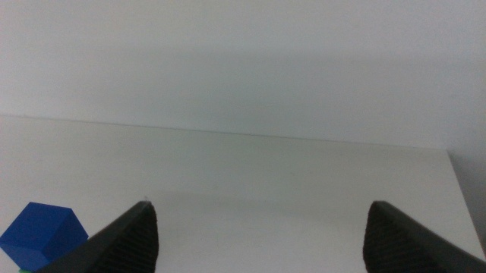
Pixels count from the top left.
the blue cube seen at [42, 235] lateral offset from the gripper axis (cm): 19.5 left
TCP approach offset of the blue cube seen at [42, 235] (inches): 6.7
